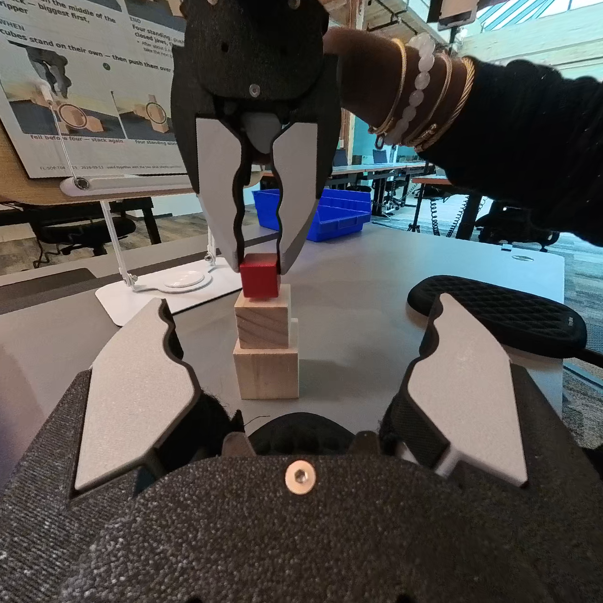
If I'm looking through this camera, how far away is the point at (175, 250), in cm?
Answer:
58.7 centimeters
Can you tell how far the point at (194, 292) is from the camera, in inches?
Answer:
15.3 inches
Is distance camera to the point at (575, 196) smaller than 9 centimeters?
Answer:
no
